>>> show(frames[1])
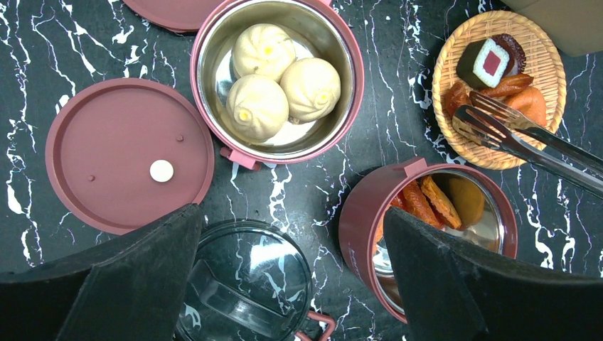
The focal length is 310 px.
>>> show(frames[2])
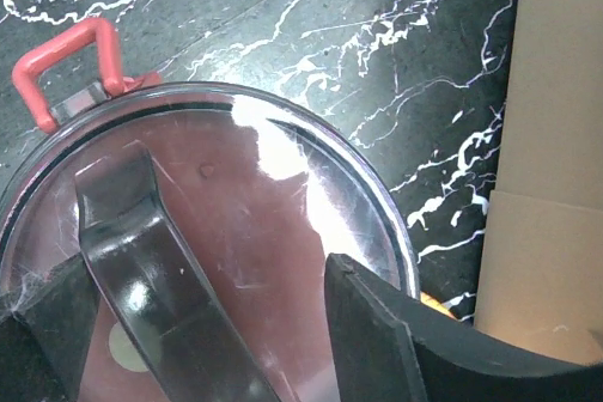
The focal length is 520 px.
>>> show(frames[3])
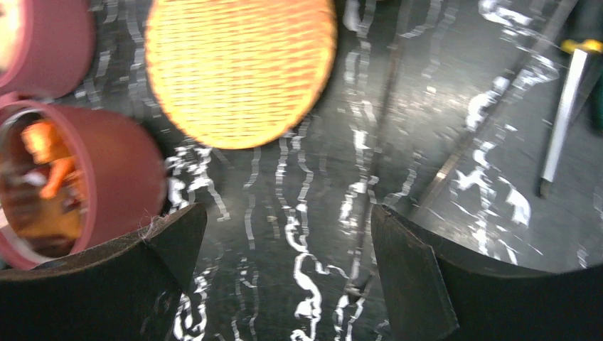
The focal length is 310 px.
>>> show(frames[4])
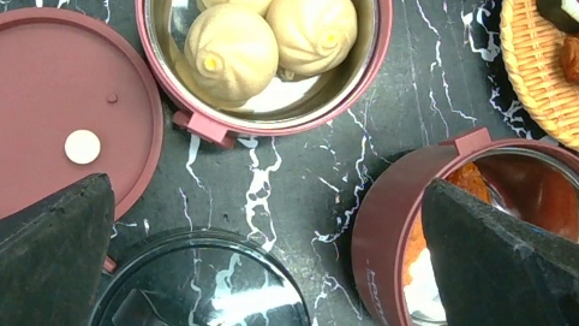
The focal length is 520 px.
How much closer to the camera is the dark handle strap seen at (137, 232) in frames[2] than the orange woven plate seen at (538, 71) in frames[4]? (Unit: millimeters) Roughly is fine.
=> 243 millimeters
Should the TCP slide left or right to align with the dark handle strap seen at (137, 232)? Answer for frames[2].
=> left
